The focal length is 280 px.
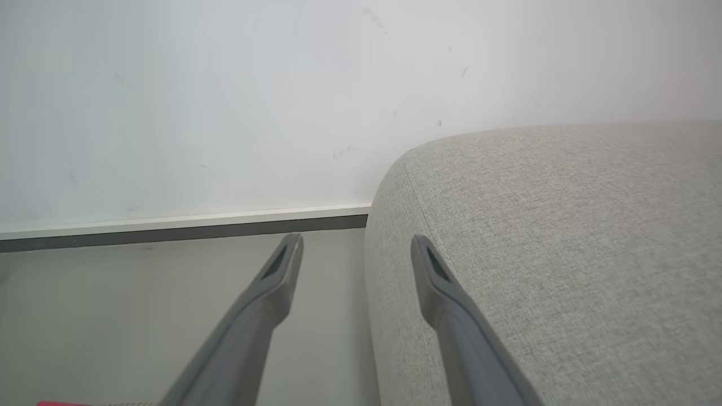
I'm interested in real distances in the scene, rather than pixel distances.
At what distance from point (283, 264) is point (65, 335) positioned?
68.8 cm

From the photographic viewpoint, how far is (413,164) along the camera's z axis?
28.3cm

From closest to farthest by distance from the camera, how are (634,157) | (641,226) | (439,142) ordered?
(641,226)
(634,157)
(439,142)

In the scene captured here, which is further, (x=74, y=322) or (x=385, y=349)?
(x=74, y=322)

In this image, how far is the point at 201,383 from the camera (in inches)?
2.19

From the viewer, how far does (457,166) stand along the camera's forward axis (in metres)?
0.248

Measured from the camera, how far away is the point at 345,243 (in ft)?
2.157

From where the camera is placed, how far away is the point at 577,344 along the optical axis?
126mm

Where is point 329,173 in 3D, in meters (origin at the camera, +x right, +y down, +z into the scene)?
(-0.067, -0.111, 0.585)

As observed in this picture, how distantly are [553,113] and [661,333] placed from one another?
1.817 feet

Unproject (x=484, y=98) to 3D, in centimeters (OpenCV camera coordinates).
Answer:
(23.0, -23.6, 50.6)

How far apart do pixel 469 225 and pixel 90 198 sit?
2.517 ft

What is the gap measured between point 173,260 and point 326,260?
351mm

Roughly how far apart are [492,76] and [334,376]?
0.578 meters

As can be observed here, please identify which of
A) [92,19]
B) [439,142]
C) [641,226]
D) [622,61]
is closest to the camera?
[641,226]

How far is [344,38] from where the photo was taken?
0.429 m

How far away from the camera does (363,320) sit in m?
0.511

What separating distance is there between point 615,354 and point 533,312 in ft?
0.119

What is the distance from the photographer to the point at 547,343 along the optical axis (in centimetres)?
13.1

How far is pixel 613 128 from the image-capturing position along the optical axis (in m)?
0.267

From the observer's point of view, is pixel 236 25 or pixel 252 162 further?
pixel 252 162

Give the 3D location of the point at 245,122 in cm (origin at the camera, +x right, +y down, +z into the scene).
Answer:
(-21.1, -19.0, 50.2)

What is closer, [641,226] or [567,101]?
[641,226]
